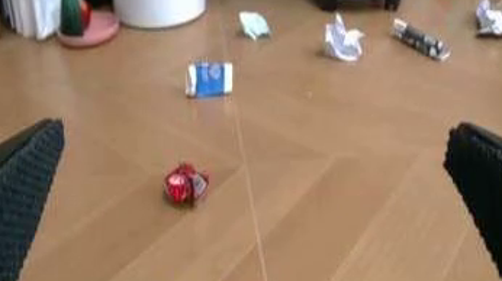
Query: Tell me the distance between the camera and the red wrapper.
Result: roughly 35.9 inches
Query: Along its longest axis, how long is the blue-white packet?
Result: roughly 4.7 inches
